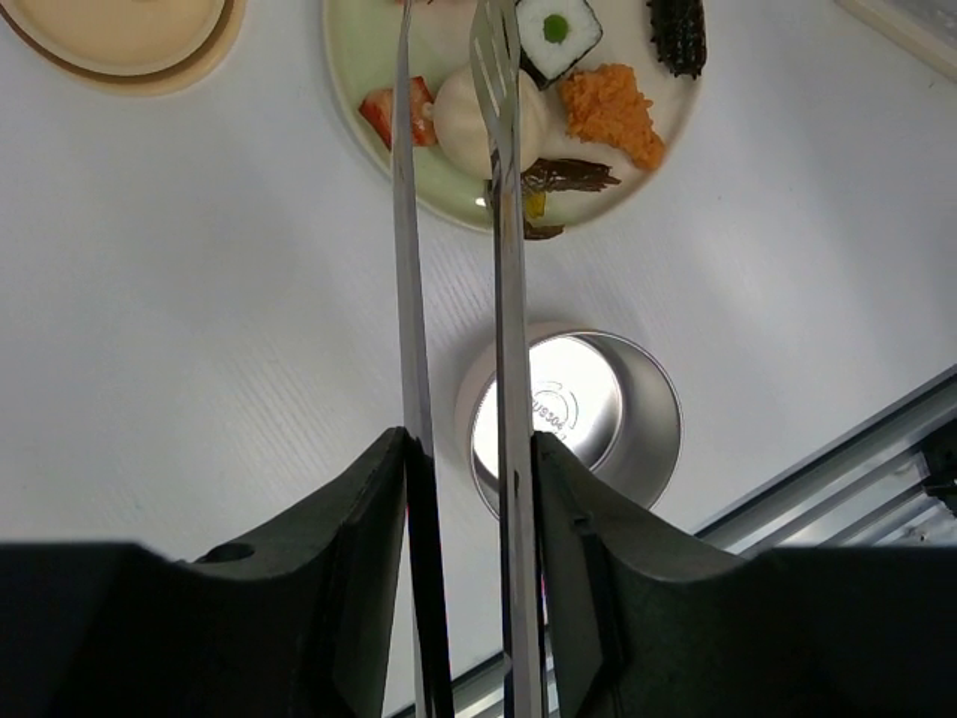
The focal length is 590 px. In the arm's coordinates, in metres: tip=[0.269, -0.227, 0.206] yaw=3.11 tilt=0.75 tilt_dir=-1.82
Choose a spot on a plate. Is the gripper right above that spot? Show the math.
Plate: at (361, 29)
Spot straight below the gripper: (409, 354)
Gap right in the image: about -0.025 m
Gap up in the image: about 0.170 m
Image right, in the arm's axes = (cos(yaw), sin(yaw)) = (cos(3.11), sin(3.11)) = (-1.000, 0.032)
Image up, in the arm's axes = (-sin(yaw), cos(yaw)) = (-0.032, -1.000)
Move = gap right * image right + gap up * image up = -0.025 * (-1.000, 0.032) + 0.170 * (-0.032, -1.000) = (0.020, -0.171) m
Target = tip + move = (0.269, -0.227) + (0.020, -0.171) = (0.289, -0.398) m
Distance to move = sqrt(0.020^2 + (-0.171)^2) = 0.172 m
Lined up (within 0.02 m)? 0.172 >= 0.02, so no
